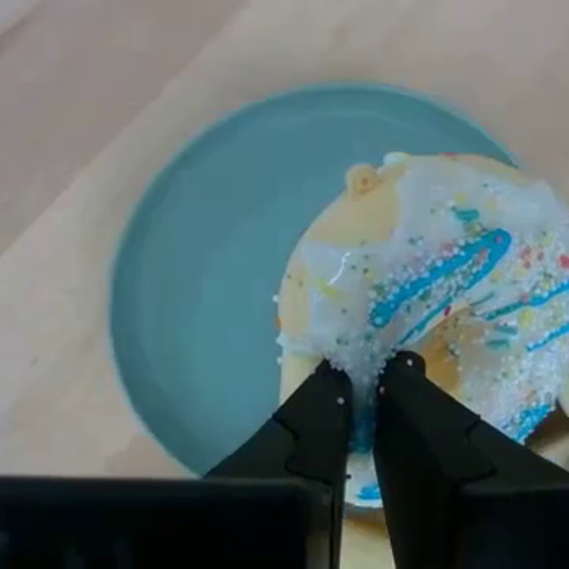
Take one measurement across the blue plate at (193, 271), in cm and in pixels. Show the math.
Real size: about 16.3 cm
Edge pixels: (125, 388), (407, 93)
Size in the image = sqrt((407 - 125)^2 + (388 - 93)^2) = 408 px
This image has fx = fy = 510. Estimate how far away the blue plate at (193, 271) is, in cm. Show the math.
Distance = focal length * real size / size in the image = 510 * 16.3 / 408 = 20.4 cm
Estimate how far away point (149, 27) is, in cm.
18.6
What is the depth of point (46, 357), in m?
0.220
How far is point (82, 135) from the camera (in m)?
0.194
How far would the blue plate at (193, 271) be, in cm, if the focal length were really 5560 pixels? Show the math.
Distance = focal length * real size / size in the image = 5560 * 16.3 / 408 = 222.1 cm
